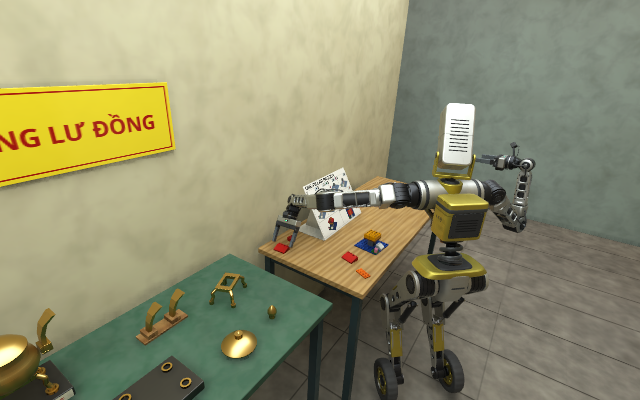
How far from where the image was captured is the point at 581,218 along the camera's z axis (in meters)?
3.53

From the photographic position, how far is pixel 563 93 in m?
3.29

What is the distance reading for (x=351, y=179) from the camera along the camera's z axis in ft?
7.91

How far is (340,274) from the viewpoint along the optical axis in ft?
4.79

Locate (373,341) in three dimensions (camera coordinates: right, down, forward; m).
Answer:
(0.334, 0.885, 2.064)

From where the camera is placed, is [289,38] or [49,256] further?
[289,38]

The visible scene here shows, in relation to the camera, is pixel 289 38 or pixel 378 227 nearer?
pixel 289 38

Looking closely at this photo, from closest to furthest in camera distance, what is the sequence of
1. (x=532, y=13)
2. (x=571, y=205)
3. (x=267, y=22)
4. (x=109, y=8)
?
(x=109, y=8) < (x=267, y=22) < (x=532, y=13) < (x=571, y=205)

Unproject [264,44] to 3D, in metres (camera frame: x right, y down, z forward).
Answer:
(-0.231, -0.647, 1.374)

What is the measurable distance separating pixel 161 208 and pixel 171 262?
0.23m

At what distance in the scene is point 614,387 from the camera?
1843mm

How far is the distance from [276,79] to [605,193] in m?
3.64

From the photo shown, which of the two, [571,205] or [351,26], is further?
[571,205]

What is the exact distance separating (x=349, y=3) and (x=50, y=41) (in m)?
1.47

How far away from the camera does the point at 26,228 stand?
0.86 meters

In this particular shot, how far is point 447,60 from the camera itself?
3.77 meters

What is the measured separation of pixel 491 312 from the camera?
2.35 metres

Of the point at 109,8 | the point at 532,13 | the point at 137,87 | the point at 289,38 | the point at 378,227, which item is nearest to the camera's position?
the point at 109,8

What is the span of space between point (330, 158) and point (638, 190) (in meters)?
3.23

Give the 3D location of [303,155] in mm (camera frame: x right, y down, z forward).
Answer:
(-91, -245, 1820)

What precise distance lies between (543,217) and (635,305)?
1374 millimetres

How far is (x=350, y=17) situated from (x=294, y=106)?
66.8cm

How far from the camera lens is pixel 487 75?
3601mm
